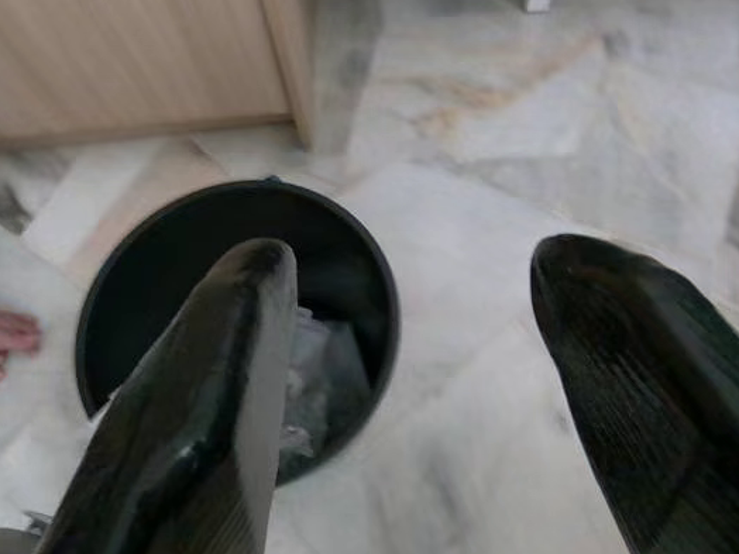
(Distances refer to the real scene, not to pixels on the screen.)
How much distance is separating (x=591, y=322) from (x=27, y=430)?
0.870 metres

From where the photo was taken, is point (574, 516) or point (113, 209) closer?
point (574, 516)

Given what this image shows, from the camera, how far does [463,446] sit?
0.711 m

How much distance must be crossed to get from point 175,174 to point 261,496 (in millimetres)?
880

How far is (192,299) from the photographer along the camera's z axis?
0.073 meters

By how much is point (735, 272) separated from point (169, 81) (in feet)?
2.571

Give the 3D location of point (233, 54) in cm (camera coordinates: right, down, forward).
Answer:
(-17.3, -28.1, 70.3)

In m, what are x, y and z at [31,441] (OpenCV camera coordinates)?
(-0.458, 0.223, 0.758)

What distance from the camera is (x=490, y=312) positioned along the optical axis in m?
0.763

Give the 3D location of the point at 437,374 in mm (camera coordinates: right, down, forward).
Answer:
(86, 124, 741)

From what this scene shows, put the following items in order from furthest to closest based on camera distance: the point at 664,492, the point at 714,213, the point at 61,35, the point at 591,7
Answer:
the point at 591,7 > the point at 714,213 > the point at 61,35 > the point at 664,492

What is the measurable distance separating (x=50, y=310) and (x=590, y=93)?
864 mm

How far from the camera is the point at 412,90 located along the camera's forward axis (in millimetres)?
884

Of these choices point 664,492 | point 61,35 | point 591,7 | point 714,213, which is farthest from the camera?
point 591,7

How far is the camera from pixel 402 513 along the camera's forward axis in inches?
27.23

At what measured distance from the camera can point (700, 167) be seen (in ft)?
2.655

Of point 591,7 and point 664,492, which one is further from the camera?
point 591,7

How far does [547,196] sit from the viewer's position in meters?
0.812

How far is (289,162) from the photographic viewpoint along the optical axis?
86.8 cm

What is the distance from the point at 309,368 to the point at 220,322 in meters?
0.633

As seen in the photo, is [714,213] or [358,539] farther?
[714,213]

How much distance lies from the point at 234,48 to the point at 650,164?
1.935ft

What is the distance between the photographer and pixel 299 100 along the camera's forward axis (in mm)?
792
